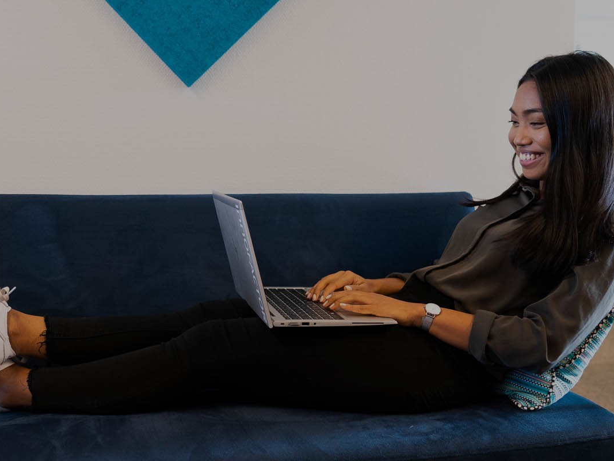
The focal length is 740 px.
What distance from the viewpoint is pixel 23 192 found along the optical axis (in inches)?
84.8

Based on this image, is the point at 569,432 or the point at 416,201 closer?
the point at 569,432

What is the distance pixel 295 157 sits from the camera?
240 cm

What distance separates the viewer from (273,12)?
2302 mm

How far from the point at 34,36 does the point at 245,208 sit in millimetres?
800

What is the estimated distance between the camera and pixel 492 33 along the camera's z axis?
8.30 feet

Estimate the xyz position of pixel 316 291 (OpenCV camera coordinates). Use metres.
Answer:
(0.02, 0.15, 1.81)

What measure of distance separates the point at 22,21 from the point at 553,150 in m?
1.48

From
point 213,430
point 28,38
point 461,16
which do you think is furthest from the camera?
point 461,16

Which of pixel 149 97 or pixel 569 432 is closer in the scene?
pixel 569 432

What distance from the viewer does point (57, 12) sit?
2.10 metres

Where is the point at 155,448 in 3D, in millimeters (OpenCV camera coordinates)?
(-281, 402, 1351)

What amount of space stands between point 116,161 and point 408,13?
41.5 inches

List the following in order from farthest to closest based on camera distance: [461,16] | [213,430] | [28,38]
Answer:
[461,16] > [28,38] > [213,430]

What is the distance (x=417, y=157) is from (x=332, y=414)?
116 cm

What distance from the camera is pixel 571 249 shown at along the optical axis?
5.07 feet

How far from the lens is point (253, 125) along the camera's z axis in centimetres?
233

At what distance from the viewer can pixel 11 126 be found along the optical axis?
2106 millimetres

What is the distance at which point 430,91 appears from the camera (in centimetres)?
249

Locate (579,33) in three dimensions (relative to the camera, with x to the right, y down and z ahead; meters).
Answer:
(2.24, -1.63, 6.34)

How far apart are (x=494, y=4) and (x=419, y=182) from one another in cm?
63

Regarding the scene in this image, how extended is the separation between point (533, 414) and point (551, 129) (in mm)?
612
